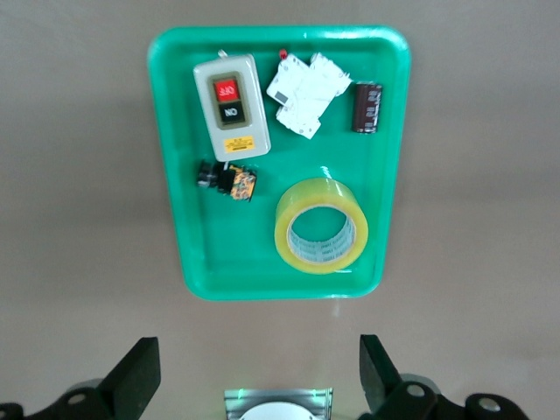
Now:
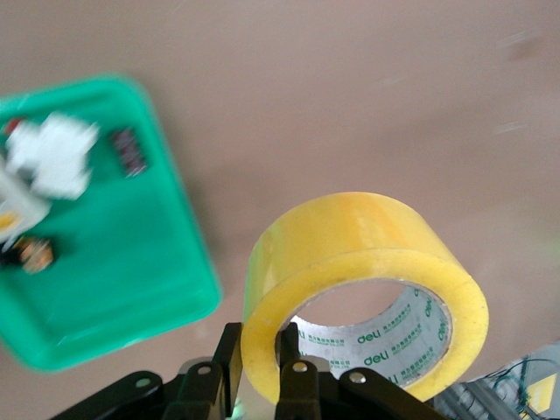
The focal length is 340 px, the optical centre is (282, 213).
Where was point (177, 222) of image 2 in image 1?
[371, 194]
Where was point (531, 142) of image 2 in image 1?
out of view
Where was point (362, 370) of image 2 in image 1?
on the gripper
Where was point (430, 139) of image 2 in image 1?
out of view
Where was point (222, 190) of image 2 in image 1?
[427, 175]
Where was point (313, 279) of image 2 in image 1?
moved
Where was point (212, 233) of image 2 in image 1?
[396, 216]
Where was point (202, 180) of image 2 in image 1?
[413, 159]
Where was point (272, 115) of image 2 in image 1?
[513, 112]
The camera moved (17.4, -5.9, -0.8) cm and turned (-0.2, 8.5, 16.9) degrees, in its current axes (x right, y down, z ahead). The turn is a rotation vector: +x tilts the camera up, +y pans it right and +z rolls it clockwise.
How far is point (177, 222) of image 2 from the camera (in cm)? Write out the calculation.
Match in image 1: (371, 194)
Lens distortion: small
Without the rotation = (371, 194) rotated by (0.2, -8.5, -16.9) degrees = (310, 176)
Shift in x = 310 - 177 = 133 px
Pixels from centre = 310 - 282 = 28 px
Depth = (focal length * move right - pixels from centre * move ahead) / shift = (340 * 17.4 - 28 * (-0.8)) / 133 = (5916 - (-22.4)) / 133 = 5938.4 / 133 = 44.6 cm
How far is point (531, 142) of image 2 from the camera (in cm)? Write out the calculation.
Match in image 1: out of view, so can't triangulate
Estimated depth ~ 56.5 cm
